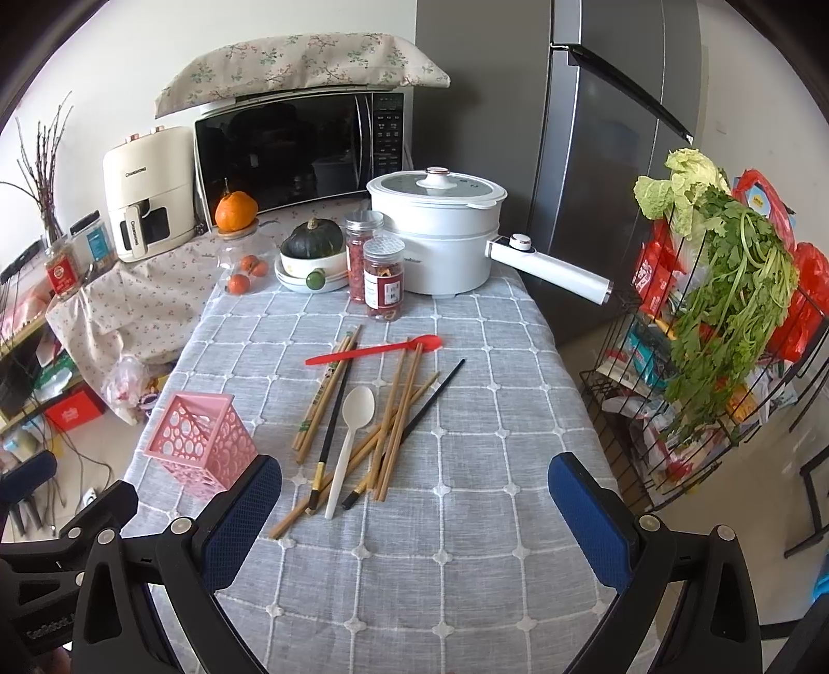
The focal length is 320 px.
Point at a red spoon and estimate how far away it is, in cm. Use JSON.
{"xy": [430, 342], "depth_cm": 44.3}
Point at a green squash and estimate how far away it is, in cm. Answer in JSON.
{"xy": [317, 237], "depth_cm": 49.0}
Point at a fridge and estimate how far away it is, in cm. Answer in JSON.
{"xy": [574, 115], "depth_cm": 38.8}
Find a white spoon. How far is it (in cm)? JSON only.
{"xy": [358, 408], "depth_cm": 36.1}
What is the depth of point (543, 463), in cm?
31.2
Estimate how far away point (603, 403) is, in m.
0.48
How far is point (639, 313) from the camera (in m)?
0.37
